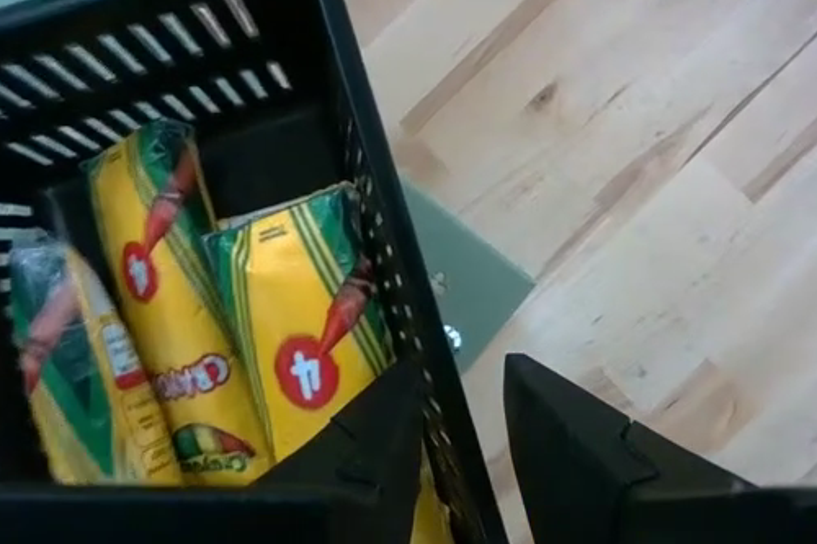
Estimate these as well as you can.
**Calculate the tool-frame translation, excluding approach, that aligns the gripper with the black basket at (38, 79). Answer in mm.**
In the wrist camera view, aligning the jaws with the black basket at (38, 79) takes a move of 136 millimeters to the left and 59 millimeters up.

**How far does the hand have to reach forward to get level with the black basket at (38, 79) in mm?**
Depth-wise, along the approach, the black basket at (38, 79) lies in front of the fingers by 89 millimeters.

